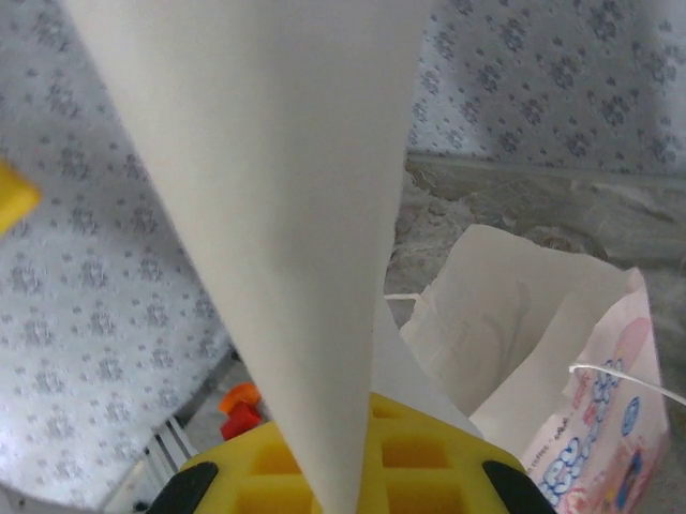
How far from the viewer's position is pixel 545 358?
0.28m

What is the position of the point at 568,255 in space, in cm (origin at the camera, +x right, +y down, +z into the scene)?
(13.9, -0.1, 25.7)

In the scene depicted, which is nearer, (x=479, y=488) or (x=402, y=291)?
(x=479, y=488)

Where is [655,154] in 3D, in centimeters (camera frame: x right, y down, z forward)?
(43.7, -14.5, 58.2)

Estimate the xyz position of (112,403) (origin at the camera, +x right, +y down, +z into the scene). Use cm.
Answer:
(-40.8, 25.6, 72.8)

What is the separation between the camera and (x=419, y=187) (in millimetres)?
843

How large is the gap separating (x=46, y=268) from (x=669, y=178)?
899 millimetres

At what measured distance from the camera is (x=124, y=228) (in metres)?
0.67

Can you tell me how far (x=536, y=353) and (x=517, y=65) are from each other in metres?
0.49

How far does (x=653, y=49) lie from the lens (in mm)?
479

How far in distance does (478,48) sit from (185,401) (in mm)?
816

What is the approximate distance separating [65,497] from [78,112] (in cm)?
64.3

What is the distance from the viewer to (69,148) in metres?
0.59

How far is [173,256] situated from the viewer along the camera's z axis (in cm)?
73.5

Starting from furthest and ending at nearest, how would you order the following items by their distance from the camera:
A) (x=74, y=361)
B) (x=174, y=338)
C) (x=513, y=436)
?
(x=174, y=338), (x=74, y=361), (x=513, y=436)

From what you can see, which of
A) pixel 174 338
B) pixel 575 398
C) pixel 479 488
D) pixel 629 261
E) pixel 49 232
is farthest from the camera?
pixel 174 338

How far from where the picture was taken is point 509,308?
1.176 ft

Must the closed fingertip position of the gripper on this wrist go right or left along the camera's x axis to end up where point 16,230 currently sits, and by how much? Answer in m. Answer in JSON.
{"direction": "left", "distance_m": 0.446}

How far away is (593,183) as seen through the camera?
63.5 cm

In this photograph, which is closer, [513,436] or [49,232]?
[513,436]

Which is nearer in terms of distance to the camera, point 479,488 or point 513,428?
point 479,488

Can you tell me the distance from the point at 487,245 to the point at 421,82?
1.781ft

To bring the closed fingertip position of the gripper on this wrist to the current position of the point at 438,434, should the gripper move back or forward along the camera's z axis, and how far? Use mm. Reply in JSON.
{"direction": "back", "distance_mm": 22}

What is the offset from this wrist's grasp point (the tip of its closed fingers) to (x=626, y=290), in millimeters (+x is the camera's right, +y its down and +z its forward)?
(151, -17, 130)

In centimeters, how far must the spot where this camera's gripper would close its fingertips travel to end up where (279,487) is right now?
3.7

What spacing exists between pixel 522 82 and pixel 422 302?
488mm

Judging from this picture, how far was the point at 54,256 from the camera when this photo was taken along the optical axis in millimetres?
607
